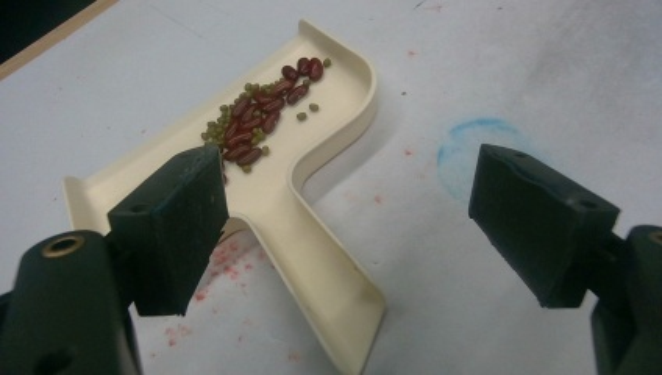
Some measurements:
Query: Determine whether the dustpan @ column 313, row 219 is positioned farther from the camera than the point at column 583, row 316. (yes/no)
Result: yes
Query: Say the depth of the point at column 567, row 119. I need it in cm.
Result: approx. 15.2 centimeters
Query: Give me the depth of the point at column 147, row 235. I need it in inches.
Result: approx. 2.8 inches
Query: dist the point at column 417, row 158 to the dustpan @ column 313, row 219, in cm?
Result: approx. 5.8 centimeters
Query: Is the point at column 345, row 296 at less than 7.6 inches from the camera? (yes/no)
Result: yes
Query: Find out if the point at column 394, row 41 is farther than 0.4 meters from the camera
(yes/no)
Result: no
